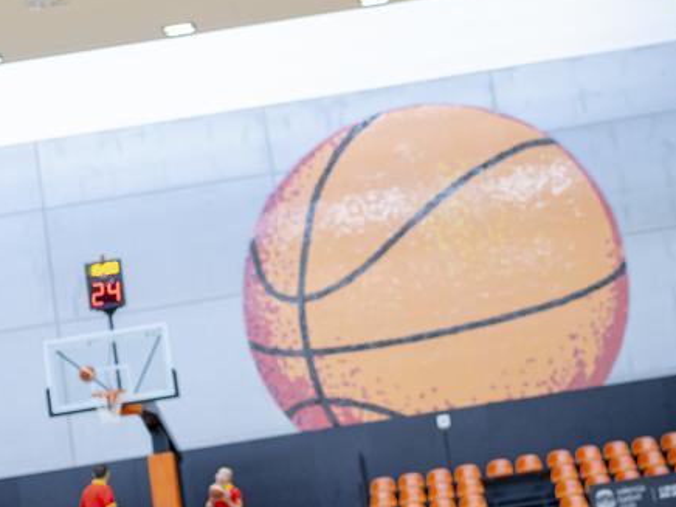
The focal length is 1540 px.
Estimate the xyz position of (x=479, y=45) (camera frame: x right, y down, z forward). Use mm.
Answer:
(1544, -2259, 16634)

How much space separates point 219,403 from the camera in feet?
54.1

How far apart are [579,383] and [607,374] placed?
31 cm

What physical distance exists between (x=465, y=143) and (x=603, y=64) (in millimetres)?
1765

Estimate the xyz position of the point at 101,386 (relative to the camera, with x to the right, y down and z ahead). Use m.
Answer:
(-2.43, 1.37, 16.09)

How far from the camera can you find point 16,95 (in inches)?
677

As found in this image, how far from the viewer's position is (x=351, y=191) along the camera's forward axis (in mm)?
16617

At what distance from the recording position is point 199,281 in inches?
662

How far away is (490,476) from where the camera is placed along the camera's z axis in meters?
15.2

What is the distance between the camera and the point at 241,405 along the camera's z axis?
16.4 metres

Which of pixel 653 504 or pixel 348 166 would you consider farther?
pixel 348 166

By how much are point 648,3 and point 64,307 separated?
718 cm

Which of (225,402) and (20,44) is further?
(225,402)

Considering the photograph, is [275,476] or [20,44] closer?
[20,44]

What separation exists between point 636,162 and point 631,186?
0.29 metres

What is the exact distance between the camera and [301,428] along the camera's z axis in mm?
16291

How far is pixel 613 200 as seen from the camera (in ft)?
54.0

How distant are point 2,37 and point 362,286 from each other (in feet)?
16.2

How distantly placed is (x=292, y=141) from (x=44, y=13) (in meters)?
4.75

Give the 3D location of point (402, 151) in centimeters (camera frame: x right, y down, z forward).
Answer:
(70, -111, 1665)

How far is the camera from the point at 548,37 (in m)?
16.6
